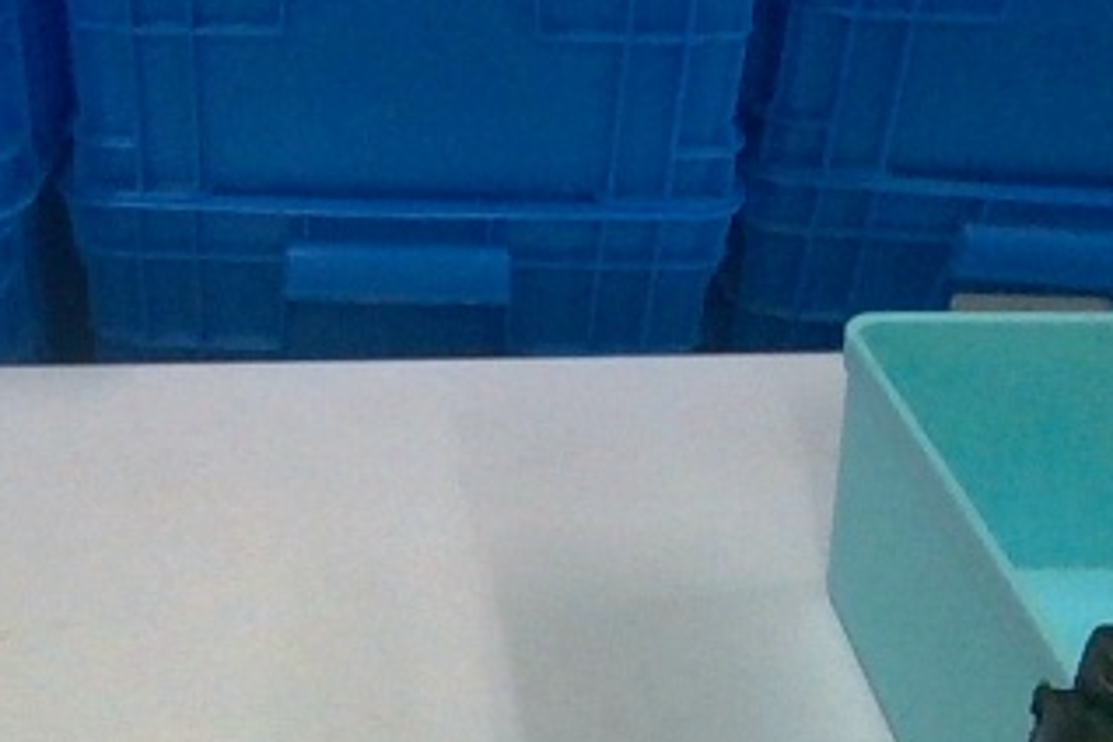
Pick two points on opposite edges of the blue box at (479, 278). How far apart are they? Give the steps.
Real size ≈ 29.1 cm
Opposite edges: (87, 272), (707, 282)
Size in pixels = √((707 - 87)² + (282 - 272)²) = 620 px
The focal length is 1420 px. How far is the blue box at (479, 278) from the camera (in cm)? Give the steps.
Distance from the camera = focal length × real size / size in pixels = 1420 × 29.1 / 620 = 66.6 cm
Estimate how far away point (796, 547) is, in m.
0.505
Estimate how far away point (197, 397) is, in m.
0.594
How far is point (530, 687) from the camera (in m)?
0.446
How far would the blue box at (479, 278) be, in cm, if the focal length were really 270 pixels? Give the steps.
Distance from the camera = focal length × real size / size in pixels = 270 × 29.1 / 620 = 12.7 cm
